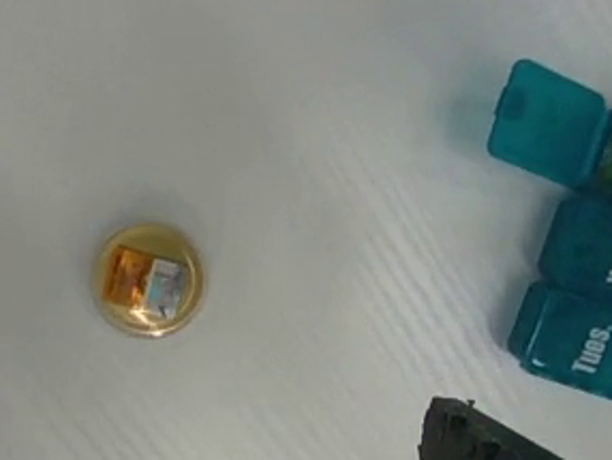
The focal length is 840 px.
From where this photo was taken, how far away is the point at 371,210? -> 28.2 centimeters
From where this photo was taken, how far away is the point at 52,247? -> 27.8 centimeters
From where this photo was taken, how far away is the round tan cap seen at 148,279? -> 26.6 centimeters
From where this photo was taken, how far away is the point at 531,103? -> 24.4 centimeters
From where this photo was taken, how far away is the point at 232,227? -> 28.0 centimeters
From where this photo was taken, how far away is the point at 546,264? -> 27.1 centimeters
